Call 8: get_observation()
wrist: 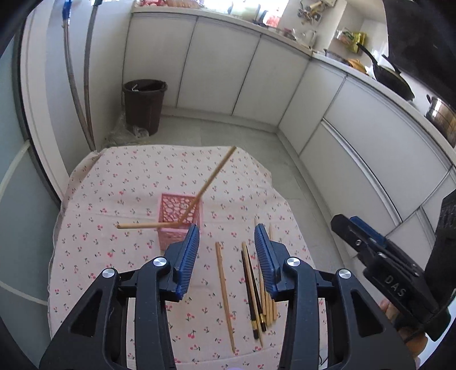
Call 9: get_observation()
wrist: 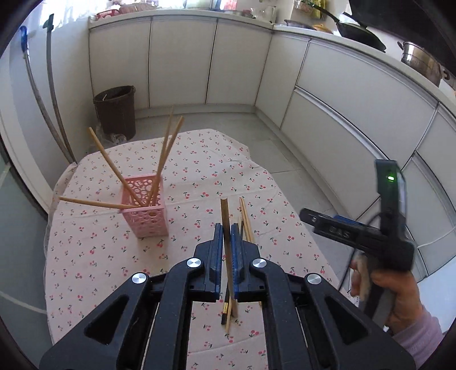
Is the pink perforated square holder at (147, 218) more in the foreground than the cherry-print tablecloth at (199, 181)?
Yes
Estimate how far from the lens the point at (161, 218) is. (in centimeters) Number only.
27.4
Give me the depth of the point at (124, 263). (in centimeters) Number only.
26.3
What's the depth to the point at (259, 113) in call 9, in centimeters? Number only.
131.8
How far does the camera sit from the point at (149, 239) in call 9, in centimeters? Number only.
30.9
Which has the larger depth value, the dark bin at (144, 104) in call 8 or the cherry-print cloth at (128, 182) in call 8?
dark bin
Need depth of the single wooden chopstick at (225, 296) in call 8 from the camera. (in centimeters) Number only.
28.9
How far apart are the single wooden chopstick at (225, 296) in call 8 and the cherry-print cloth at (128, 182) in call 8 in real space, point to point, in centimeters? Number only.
34.5
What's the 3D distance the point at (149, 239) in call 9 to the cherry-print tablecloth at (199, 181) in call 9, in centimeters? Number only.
18.0
